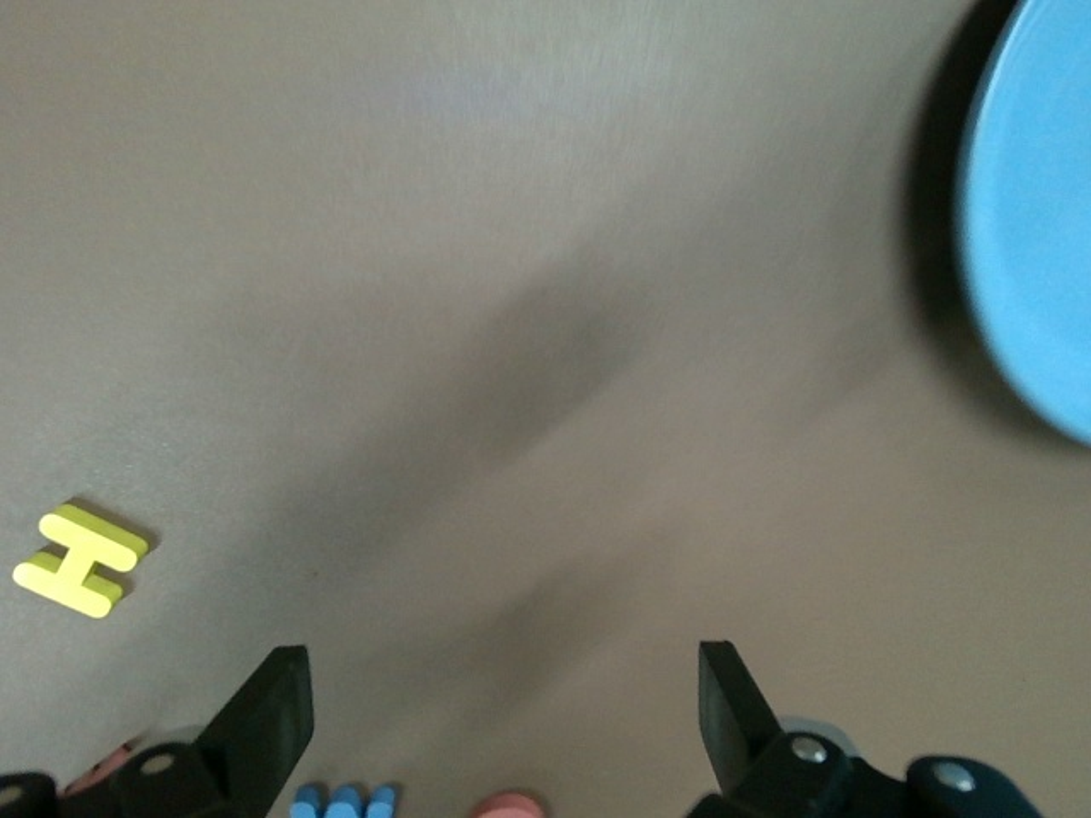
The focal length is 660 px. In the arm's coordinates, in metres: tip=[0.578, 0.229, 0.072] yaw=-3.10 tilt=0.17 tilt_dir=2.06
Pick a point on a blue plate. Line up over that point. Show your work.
Blue plate: pixel (1025, 179)
Spot straight below the gripper: (501, 524)
Gap right in the picture ~ 0.177 m
Gap up in the picture ~ 0.117 m
Picture right, in the arm's axes = (cos(yaw), sin(yaw)) = (cos(-3.10), sin(-3.10)) = (-0.999, -0.042)
Picture up, in the arm's axes = (-sin(yaw), cos(yaw)) = (0.042, -0.999)
Move = gap right * picture right + gap up * picture up = 0.177 * (-0.999, -0.042) + 0.117 * (0.042, -0.999) = (-0.172, -0.124) m
Target = tip + move = (0.578, 0.229) + (-0.172, -0.124) = (0.406, 0.105) m
Distance to move = sqrt((-0.172)**2 + (-0.124)**2) = 0.212 m
Lined up to begin with (within 0.02 m)? 0.212 >= 0.02, so no
